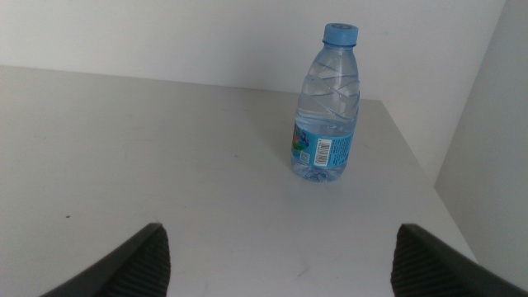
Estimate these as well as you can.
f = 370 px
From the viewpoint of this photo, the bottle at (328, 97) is 37.4cm away.
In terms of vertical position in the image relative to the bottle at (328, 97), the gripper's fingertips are further down.
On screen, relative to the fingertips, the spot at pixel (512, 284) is lower.
